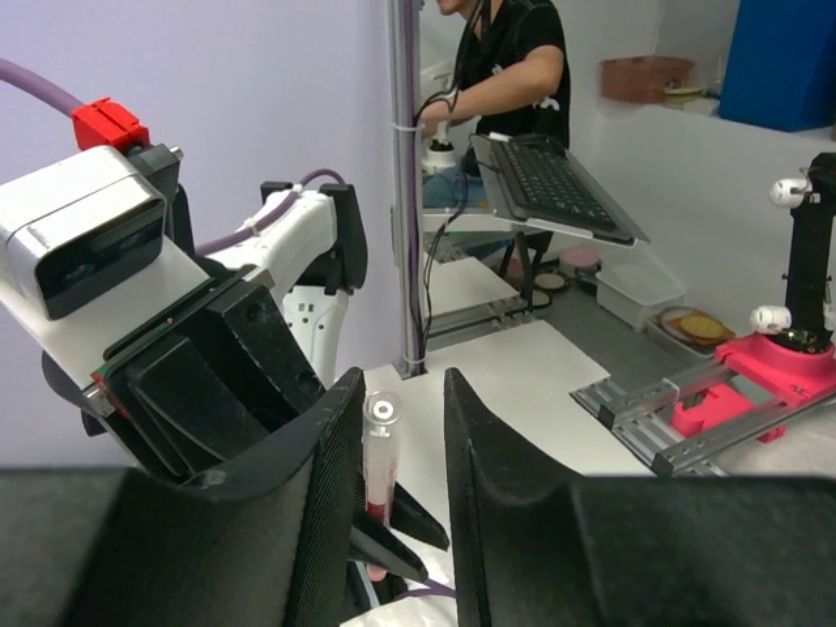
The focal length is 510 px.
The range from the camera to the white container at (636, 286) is 8.3 feet.
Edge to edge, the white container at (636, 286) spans 1.1 feet.
